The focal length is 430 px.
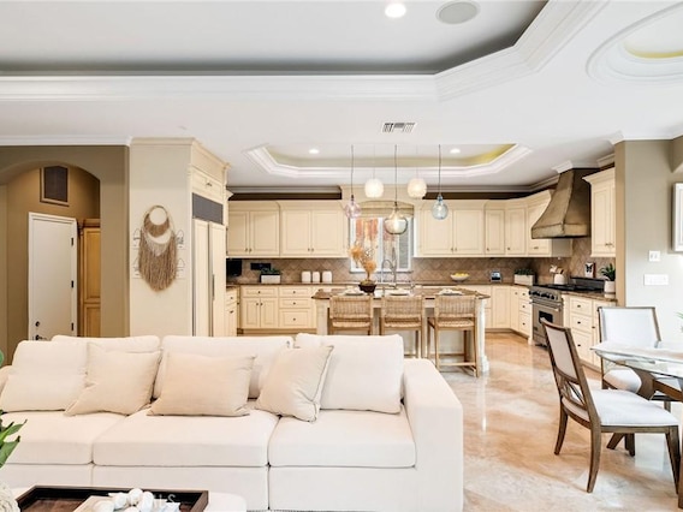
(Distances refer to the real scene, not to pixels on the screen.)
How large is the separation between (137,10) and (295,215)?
17.4ft

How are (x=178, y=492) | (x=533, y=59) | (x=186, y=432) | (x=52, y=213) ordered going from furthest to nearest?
(x=52, y=213) → (x=533, y=59) → (x=186, y=432) → (x=178, y=492)

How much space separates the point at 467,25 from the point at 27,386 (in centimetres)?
362

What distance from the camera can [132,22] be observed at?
2.77m

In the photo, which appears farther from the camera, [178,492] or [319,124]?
[319,124]

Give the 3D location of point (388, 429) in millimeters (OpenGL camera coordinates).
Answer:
(268, -979, -2431)

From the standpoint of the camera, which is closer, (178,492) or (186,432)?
(178,492)

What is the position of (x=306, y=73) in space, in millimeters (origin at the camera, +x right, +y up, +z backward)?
(-280, 1441, -3421)

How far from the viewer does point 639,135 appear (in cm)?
451

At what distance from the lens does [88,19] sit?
9.08ft

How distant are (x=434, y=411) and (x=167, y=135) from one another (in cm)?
388

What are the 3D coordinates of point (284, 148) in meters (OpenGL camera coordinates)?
(-0.84, 1.59, -6.39)

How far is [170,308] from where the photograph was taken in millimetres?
4717

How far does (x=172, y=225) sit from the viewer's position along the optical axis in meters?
4.72

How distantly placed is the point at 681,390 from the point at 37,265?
639 centimetres

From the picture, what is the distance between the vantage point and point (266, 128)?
171 inches

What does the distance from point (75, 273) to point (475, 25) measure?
5.77 metres

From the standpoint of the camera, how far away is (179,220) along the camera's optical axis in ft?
15.5

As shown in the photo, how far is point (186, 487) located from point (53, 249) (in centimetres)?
459

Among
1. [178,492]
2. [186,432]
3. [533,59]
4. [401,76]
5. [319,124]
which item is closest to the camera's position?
[178,492]

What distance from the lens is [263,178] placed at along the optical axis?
280 inches

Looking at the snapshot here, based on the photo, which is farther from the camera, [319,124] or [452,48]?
[319,124]

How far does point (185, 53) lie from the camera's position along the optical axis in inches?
127
